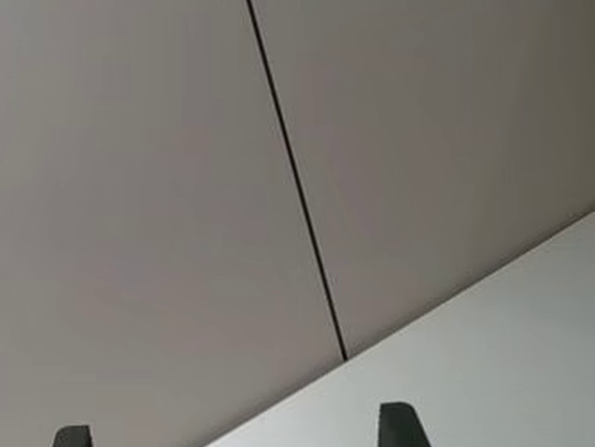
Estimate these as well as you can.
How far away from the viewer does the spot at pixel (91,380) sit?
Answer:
Approx. 478 millimetres
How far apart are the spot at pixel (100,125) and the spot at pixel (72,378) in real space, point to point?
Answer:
Approx. 174 millimetres
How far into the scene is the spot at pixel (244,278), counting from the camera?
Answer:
Approx. 540 millimetres
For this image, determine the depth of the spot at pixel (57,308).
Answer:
Approx. 456 millimetres
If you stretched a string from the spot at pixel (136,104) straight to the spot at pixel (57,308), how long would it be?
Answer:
Approx. 148 millimetres
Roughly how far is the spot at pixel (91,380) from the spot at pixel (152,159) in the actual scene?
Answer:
Approx. 159 millimetres
